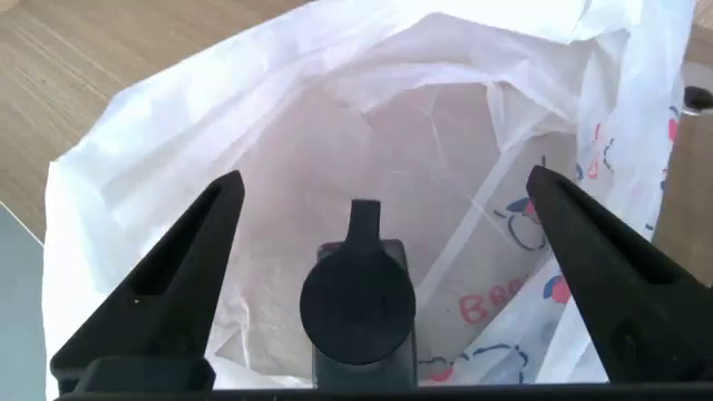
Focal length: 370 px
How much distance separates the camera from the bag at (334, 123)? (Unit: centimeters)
24.5

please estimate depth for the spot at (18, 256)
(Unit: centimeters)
24.3

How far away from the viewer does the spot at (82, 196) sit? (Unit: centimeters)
14.0

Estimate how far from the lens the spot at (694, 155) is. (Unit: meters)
0.257

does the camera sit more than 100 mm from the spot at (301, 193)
yes

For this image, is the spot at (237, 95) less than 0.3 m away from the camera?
yes

